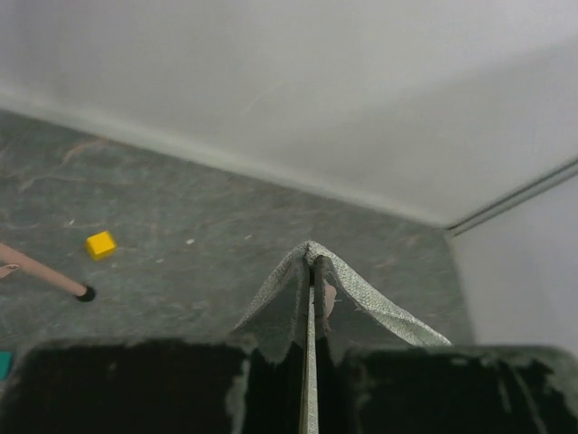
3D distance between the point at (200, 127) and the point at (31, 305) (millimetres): 344
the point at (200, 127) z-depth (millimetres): 655
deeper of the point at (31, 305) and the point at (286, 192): point at (286, 192)
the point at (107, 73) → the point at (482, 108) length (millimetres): 580
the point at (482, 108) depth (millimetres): 631
